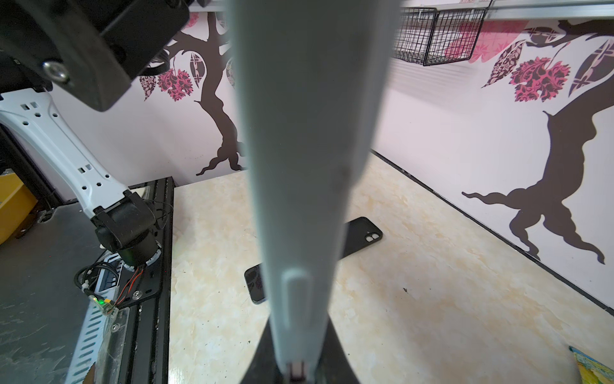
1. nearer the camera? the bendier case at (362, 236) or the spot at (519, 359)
the spot at (519, 359)
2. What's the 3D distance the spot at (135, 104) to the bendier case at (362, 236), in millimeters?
roughly 686 mm
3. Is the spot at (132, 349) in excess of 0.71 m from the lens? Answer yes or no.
no
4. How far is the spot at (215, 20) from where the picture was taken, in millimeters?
roughly 573 mm
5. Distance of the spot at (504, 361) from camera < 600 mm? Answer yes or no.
yes
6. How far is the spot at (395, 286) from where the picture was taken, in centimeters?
roughly 41.6 cm
